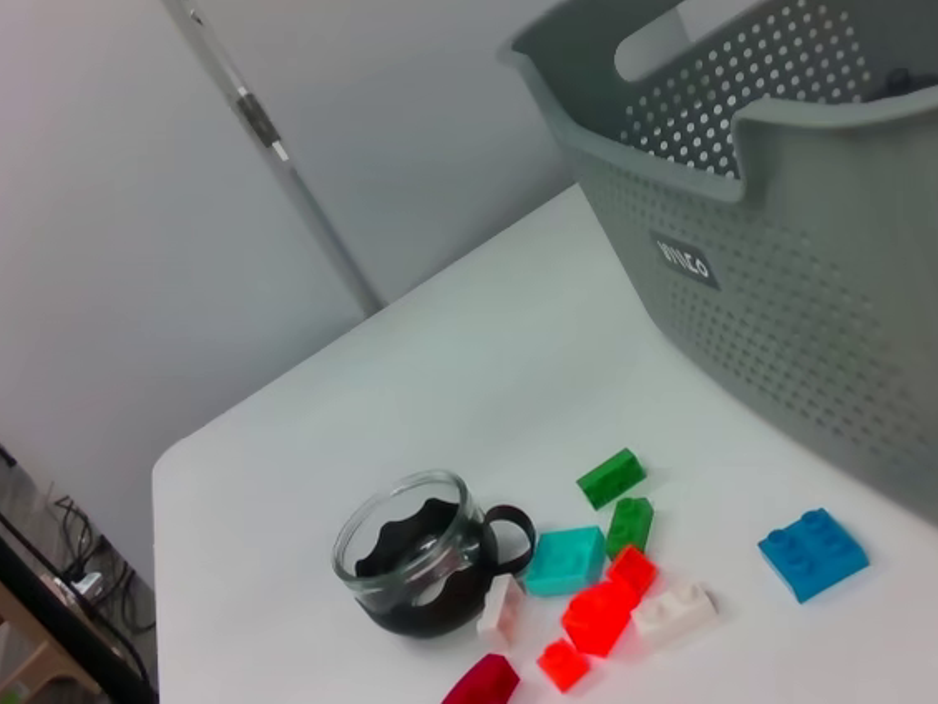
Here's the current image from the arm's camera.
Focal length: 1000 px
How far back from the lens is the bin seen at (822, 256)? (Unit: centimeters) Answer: It's roughly 32.9 centimeters from the lens.
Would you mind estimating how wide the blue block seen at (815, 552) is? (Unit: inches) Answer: About 1.3 inches across.
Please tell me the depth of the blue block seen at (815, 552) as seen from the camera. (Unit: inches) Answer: Roughly 15.7 inches from the viewpoint.
